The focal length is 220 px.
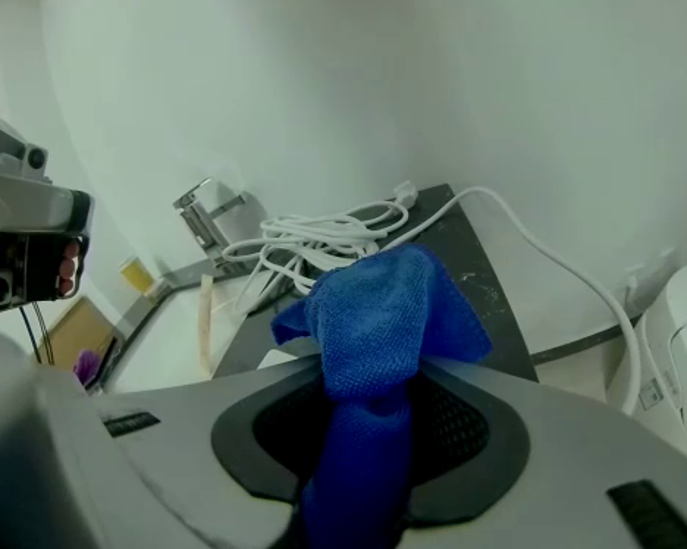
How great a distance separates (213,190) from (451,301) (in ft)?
1.806

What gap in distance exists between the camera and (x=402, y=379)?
3.25 inches

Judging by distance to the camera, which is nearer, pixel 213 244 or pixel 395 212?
pixel 395 212

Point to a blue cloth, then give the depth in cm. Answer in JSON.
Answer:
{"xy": [376, 323], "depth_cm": 9.1}

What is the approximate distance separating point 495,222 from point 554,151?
0.180 meters

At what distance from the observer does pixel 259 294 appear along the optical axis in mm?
323

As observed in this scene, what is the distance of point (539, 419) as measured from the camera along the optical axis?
0.143ft

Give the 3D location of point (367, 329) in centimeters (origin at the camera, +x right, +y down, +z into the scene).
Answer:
(0.9, 2.2, 9.0)

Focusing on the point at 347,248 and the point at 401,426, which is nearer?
the point at 401,426

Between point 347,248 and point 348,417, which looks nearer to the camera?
point 348,417

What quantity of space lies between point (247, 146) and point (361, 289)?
1.429 feet

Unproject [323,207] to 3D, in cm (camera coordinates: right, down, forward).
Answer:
(-4.1, -13.3, 43.4)

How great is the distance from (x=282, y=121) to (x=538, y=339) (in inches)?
36.41

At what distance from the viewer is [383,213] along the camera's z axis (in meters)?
0.336

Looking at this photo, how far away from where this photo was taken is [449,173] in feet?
1.113

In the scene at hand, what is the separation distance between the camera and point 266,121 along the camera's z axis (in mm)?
351

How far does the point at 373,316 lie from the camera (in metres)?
0.093

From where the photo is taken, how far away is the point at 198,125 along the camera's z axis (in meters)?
0.379
